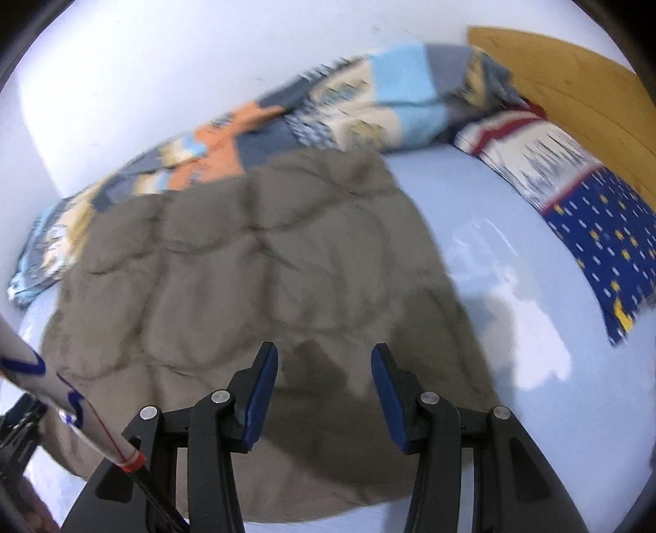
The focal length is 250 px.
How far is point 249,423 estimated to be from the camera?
2.62 inches

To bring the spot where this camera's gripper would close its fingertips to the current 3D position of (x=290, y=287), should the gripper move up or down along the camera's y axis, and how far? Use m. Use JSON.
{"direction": "up", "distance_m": 0.034}

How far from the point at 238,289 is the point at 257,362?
77mm

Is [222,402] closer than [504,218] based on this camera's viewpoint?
Yes

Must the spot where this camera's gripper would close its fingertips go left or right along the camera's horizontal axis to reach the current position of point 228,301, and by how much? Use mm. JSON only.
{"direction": "left", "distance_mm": 65}

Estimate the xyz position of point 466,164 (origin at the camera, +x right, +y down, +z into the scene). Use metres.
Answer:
(0.295, -0.248, 0.420)

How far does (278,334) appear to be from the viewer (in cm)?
14.8

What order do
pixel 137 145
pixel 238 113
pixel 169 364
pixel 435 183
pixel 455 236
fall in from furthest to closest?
pixel 137 145
pixel 238 113
pixel 435 183
pixel 455 236
pixel 169 364

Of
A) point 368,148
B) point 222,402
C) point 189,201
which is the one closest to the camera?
point 222,402

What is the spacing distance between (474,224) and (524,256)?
85 mm

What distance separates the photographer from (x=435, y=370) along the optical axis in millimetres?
128

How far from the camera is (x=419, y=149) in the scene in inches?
18.74

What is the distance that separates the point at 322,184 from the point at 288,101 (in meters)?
0.402

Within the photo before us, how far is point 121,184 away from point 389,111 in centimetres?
58.6

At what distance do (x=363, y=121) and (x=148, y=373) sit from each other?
48.0cm

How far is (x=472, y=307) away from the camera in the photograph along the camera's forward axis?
0.222 meters

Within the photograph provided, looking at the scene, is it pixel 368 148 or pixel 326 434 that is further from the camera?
pixel 368 148

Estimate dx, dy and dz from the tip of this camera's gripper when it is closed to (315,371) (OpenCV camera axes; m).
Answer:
(-0.006, 0.013, 0.007)

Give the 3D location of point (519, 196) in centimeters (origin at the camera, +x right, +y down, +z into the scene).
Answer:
(35.7, -15.9, 33.8)

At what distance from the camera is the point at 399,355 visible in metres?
0.137

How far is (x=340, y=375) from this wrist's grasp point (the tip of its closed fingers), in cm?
1.8

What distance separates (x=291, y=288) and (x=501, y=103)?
0.727 meters

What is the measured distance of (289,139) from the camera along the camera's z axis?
0.399 meters

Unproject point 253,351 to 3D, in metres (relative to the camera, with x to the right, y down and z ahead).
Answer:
(-0.042, 0.040, 0.141)

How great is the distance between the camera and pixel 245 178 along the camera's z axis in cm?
21.5

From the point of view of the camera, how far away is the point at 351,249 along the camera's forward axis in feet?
0.592
